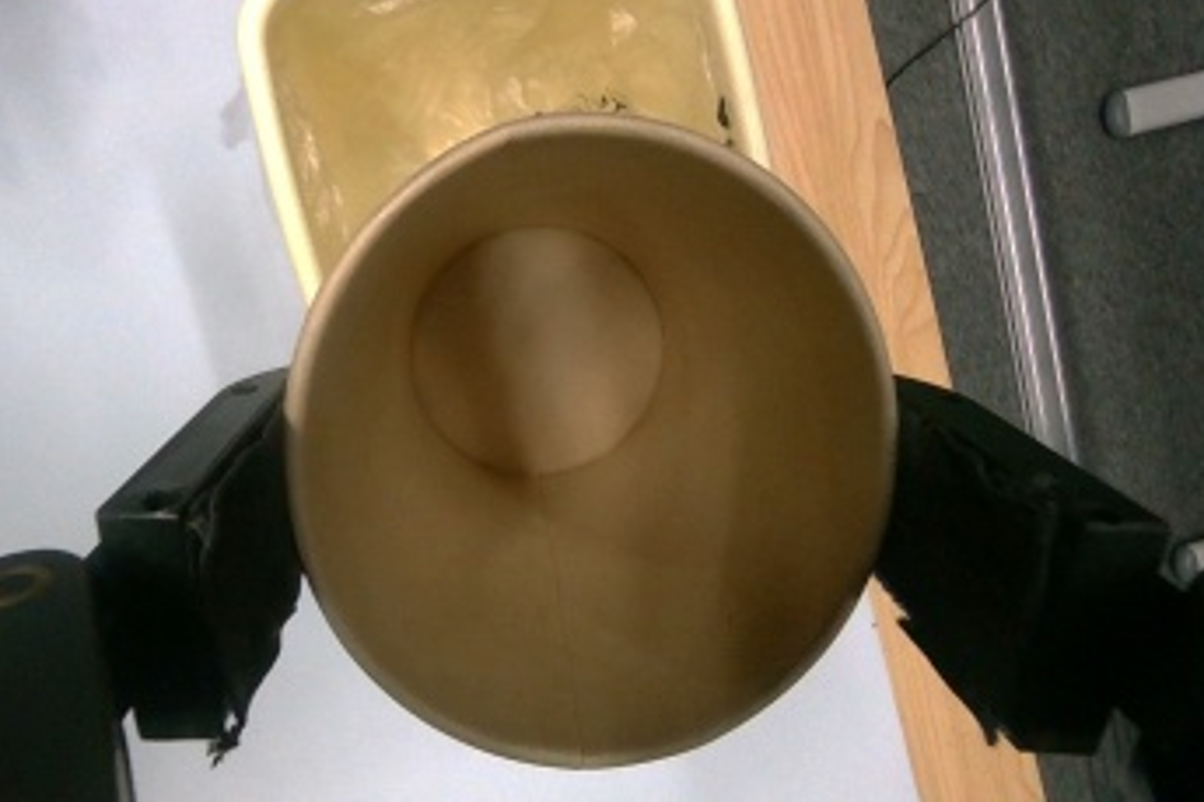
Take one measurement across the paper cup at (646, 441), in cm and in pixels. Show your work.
Actual size ≈ 6.6 cm
Edge pixels: (288, 441), (894, 441)
Apparent size = 894 - 288 = 606 px
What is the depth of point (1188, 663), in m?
0.062
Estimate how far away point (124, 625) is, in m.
0.068
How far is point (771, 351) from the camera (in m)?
0.105
